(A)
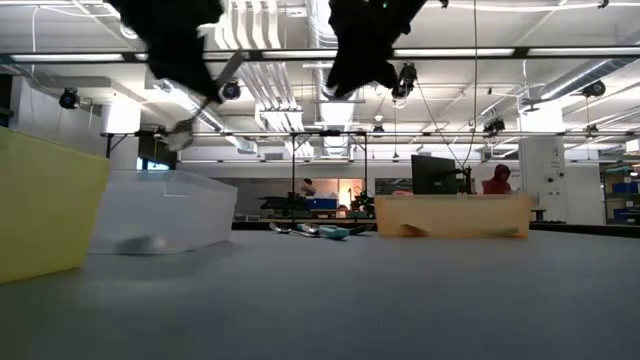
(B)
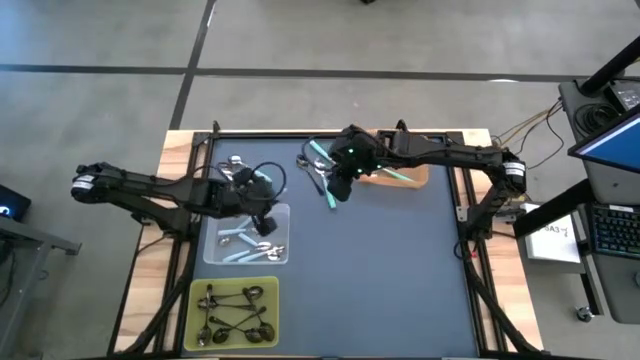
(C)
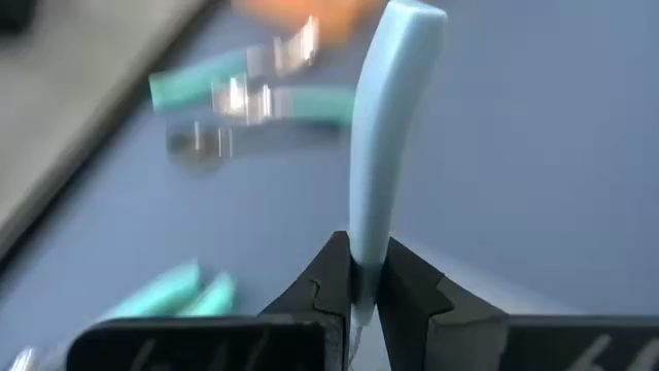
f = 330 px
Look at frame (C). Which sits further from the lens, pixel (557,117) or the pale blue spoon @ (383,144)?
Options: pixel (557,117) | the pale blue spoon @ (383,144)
pixel (557,117)
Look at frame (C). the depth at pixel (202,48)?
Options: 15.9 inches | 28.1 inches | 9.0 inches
15.9 inches
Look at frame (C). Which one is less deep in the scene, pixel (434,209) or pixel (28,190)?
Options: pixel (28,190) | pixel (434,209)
pixel (434,209)
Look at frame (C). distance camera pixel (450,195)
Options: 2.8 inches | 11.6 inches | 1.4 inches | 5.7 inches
11.6 inches
